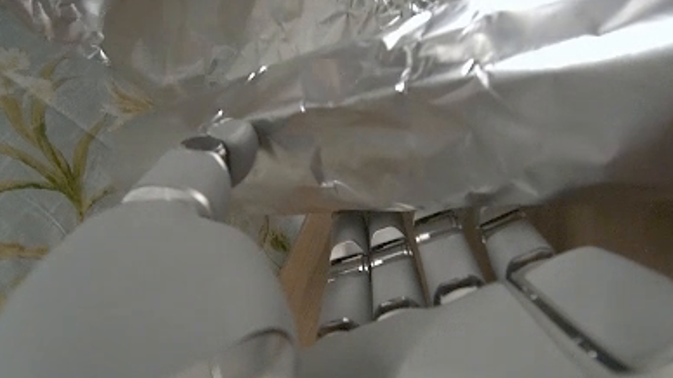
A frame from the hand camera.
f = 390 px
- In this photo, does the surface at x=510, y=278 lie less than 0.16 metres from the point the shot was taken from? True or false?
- True.
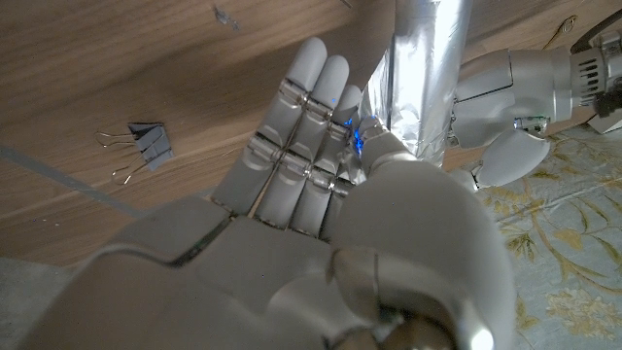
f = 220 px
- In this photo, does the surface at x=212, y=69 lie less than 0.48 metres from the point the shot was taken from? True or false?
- True.
